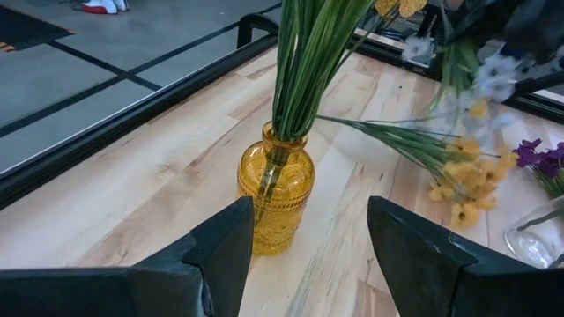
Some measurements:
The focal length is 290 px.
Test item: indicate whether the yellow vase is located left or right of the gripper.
left
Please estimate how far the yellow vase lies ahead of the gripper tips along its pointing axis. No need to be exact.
about 10cm
